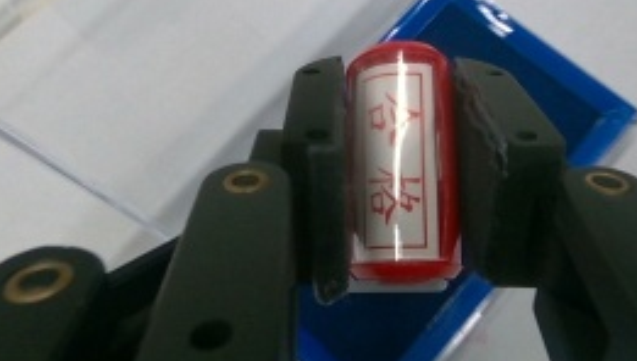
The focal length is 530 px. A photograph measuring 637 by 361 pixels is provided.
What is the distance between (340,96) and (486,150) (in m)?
0.029

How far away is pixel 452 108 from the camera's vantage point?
10.7 cm

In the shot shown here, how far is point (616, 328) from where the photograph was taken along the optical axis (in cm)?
6.0

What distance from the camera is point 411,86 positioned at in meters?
0.103

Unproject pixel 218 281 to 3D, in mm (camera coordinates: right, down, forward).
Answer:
(-11, 11, 62)

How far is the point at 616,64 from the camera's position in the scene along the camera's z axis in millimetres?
185

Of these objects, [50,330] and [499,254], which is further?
[499,254]

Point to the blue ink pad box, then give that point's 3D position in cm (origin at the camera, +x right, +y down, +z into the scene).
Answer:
[565, 110], at (8.2, -2.3, 16.9)

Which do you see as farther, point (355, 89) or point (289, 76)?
point (289, 76)

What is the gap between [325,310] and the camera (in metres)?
0.164

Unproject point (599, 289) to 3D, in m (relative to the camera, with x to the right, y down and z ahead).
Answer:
(0.035, 0.014, 0.064)

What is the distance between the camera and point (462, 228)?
0.102m

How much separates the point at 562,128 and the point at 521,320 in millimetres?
64

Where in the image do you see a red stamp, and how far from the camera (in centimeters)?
(401, 159), 10.2 centimeters

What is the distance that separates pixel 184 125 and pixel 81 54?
5.3 cm

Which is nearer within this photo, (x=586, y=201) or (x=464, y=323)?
(x=586, y=201)

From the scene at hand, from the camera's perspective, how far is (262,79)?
7.88 inches

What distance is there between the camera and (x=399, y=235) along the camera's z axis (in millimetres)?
100

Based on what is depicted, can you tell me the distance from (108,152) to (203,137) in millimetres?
36
